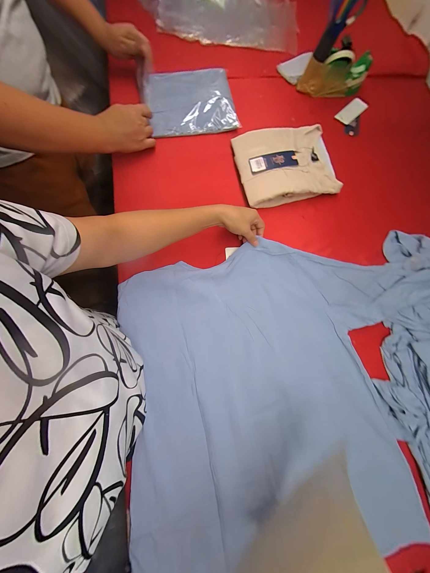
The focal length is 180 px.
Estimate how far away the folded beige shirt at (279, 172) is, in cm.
49.5
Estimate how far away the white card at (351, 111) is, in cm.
57.7
